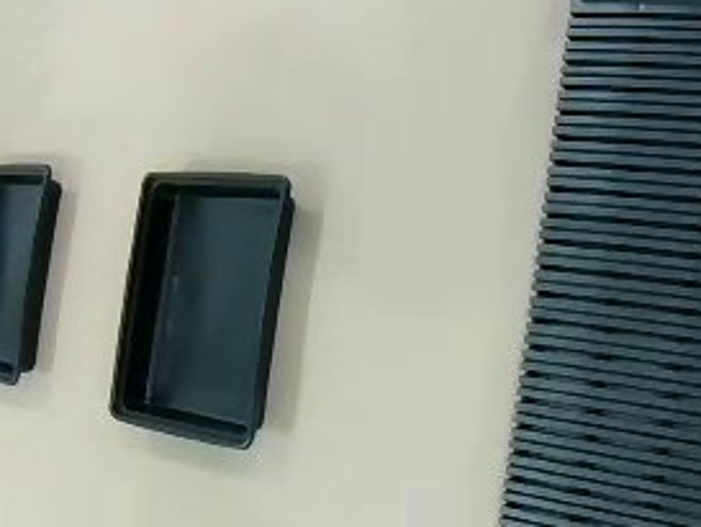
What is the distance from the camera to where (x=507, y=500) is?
0.53 metres

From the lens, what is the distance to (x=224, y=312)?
26.93 inches

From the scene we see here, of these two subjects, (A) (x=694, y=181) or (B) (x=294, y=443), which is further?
(B) (x=294, y=443)

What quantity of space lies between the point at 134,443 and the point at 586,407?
378 mm

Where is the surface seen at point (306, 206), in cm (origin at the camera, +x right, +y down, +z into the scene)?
(-3.2, -4.1, 65.7)

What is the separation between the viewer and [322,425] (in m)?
0.63

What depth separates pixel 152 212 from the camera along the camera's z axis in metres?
0.71

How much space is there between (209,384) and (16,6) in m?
0.47

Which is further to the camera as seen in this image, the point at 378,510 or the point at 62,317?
the point at 62,317

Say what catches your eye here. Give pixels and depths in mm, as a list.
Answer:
- long black slotted rack [694,302]: 485 mm

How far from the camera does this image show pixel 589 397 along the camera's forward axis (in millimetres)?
509

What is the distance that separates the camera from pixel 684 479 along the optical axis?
1.550 feet

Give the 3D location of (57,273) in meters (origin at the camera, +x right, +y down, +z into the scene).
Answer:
(-0.259, 0.003, 0.790)

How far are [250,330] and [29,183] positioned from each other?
0.951ft

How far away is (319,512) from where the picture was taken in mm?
619

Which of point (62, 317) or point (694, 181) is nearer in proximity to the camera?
point (694, 181)

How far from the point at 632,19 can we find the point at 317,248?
265 mm

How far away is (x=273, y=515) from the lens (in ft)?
2.10
